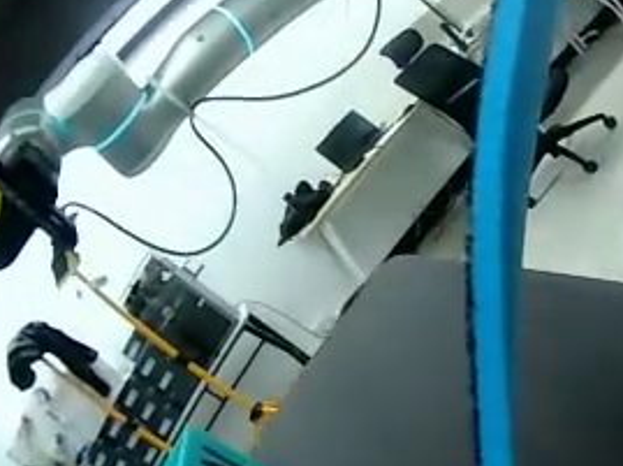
Comparing the point at column 339, row 163 with the point at column 554, row 425, the nearer to the camera is the point at column 554, row 425.
The image puts the point at column 244, row 304 at a depth of 306cm.
The point at column 260, row 328 sits 286cm from the camera.
